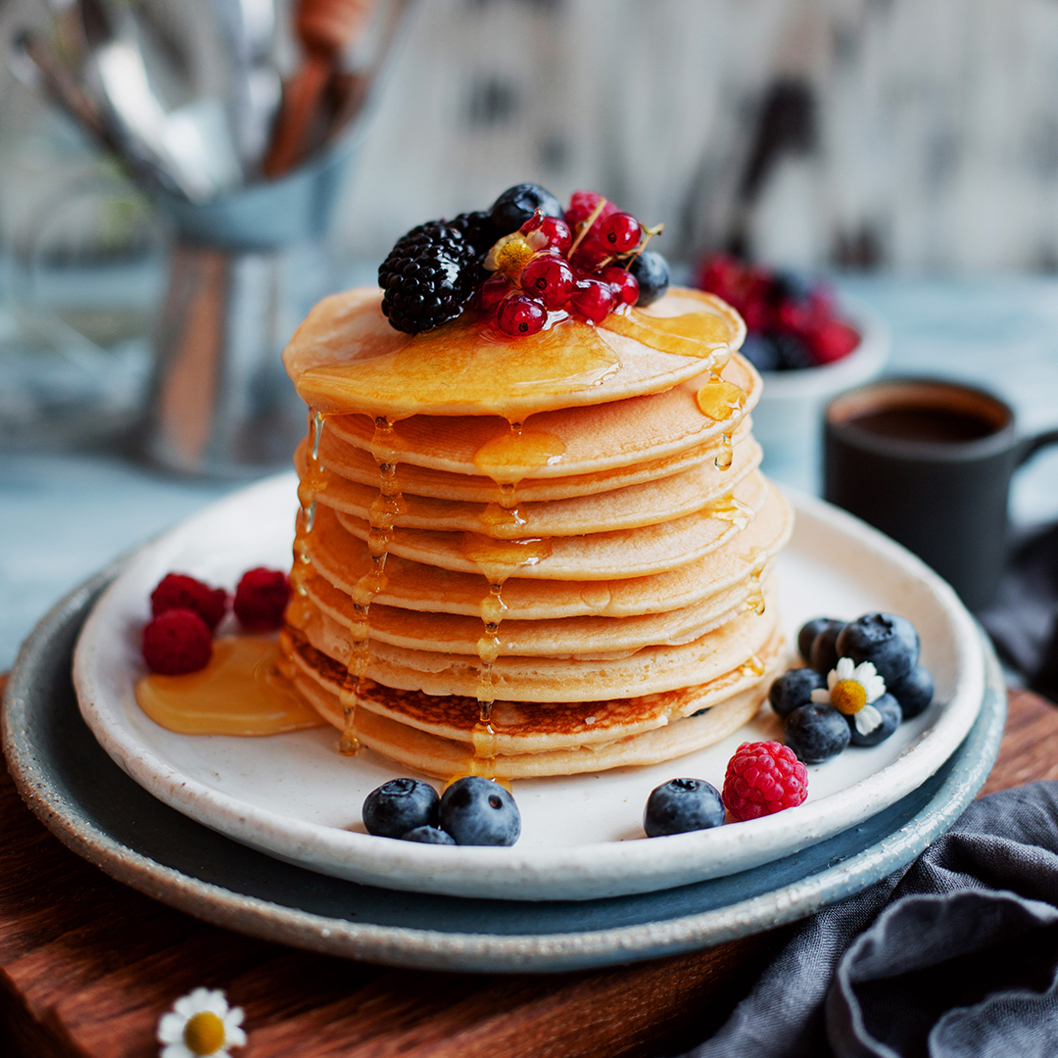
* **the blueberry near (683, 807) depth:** 36.8 centimetres
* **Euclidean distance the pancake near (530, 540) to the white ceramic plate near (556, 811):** 6.2 centimetres
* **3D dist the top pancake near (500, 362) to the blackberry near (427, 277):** 2.6 centimetres
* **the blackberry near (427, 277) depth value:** 38.5 centimetres
